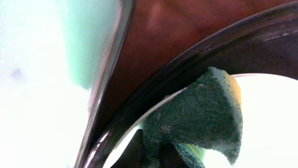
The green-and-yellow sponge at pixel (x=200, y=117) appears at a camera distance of 0.083 m.
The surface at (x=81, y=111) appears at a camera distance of 0.099 m.
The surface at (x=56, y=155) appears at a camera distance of 0.106 m.
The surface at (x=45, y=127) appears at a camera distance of 0.099 m.
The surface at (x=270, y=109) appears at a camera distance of 0.102 m.
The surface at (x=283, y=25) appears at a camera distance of 0.090 m.
